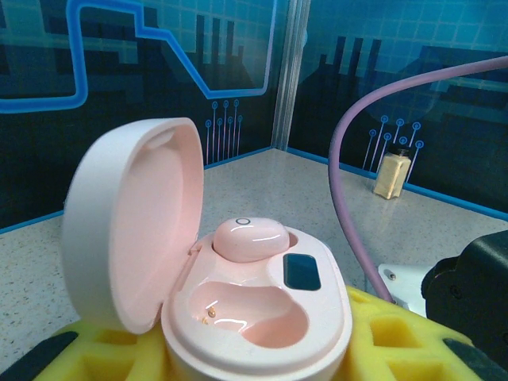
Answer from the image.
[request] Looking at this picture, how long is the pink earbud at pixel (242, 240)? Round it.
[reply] 2 cm
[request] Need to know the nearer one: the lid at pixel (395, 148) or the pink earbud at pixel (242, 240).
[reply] the pink earbud
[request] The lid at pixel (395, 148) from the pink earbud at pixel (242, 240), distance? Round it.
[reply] 59 cm
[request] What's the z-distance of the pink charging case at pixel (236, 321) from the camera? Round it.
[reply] 6 cm
